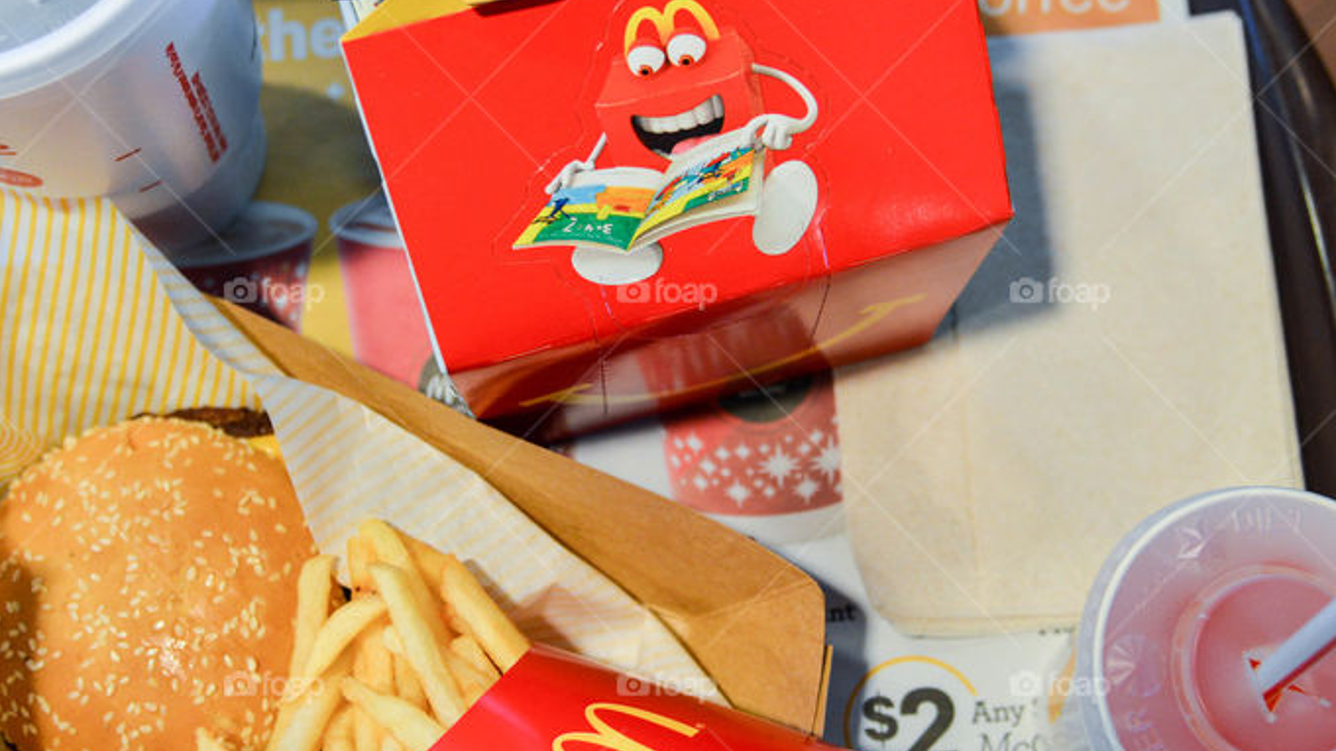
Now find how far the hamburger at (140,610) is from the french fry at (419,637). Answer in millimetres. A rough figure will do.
82 millimeters
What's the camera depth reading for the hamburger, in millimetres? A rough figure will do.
446 millimeters
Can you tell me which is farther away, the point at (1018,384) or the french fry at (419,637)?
The point at (1018,384)
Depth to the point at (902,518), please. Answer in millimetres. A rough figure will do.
501 millimeters
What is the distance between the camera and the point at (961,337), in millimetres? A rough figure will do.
517 millimeters
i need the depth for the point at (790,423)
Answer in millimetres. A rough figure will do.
514 millimeters
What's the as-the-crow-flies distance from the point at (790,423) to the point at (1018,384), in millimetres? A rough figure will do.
69 millimeters
